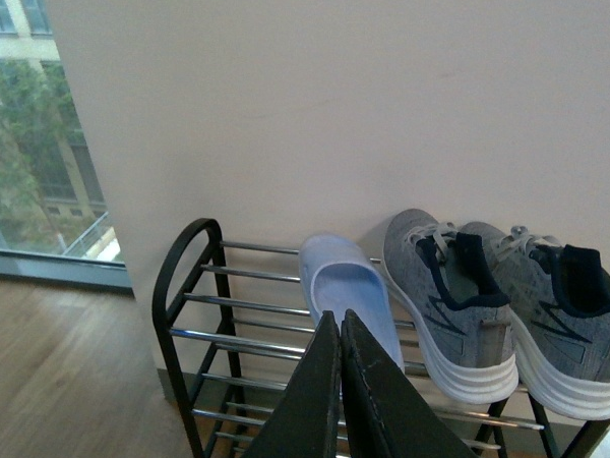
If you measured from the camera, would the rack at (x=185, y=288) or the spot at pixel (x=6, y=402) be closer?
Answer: The rack at (x=185, y=288), by the look of it.
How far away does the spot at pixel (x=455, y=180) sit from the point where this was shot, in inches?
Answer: Close to 19.1 in.
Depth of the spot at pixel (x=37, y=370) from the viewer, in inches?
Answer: That's 41.4 in.
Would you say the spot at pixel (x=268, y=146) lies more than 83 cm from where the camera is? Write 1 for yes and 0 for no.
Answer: 0
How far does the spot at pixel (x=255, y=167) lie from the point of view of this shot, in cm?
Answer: Around 51.2 cm.
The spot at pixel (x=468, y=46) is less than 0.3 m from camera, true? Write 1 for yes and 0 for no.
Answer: 0
